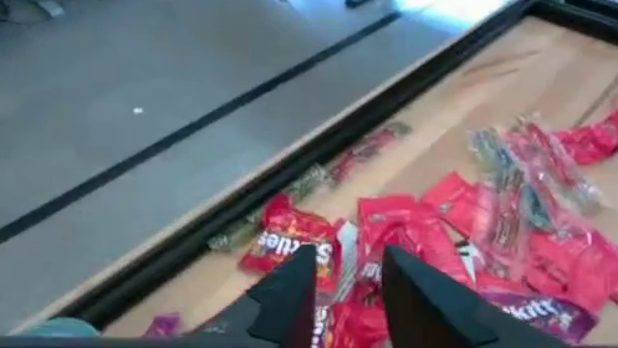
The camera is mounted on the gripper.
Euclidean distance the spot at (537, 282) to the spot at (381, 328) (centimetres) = 13.2
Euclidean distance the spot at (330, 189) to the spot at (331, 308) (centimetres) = 12.7
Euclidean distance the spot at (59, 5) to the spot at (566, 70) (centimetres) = 296.6
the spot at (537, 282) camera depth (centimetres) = 28.7
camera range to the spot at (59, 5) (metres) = 2.578
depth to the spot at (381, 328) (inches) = 9.5
